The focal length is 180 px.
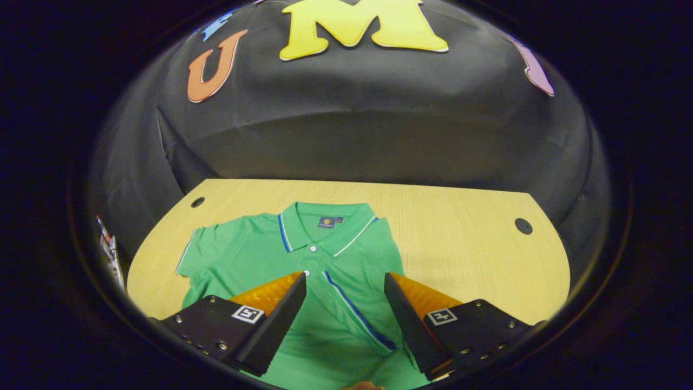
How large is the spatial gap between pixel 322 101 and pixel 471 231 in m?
0.400

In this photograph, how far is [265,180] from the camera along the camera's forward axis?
1.494 feet

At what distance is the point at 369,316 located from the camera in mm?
155

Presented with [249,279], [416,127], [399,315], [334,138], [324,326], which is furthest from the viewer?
[334,138]

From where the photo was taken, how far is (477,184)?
0.346 m

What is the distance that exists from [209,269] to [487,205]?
0.578 metres

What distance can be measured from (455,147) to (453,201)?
132 millimetres

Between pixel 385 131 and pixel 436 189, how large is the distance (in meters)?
0.186

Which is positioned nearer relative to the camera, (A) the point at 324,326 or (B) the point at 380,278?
(A) the point at 324,326

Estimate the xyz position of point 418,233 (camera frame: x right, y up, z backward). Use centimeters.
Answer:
(11.7, -6.3, -26.4)

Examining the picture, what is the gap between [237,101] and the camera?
12.06 inches

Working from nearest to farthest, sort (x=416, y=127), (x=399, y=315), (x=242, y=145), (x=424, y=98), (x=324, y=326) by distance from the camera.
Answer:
(x=399, y=315), (x=324, y=326), (x=424, y=98), (x=416, y=127), (x=242, y=145)

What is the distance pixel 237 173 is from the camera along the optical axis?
0.468 metres

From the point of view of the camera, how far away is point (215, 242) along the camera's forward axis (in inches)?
10.33

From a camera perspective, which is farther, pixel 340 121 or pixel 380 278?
pixel 340 121

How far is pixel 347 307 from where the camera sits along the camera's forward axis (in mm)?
163

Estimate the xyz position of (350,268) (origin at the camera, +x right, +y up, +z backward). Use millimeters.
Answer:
(3, -105, -217)

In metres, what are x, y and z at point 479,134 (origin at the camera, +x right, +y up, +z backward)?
(0.281, 0.158, -0.260)

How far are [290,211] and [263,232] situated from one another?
0.068 meters

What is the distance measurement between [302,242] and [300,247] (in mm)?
11

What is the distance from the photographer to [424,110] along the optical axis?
0.265 meters

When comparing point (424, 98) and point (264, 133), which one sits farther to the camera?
point (264, 133)

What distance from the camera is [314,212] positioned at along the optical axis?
31.6cm
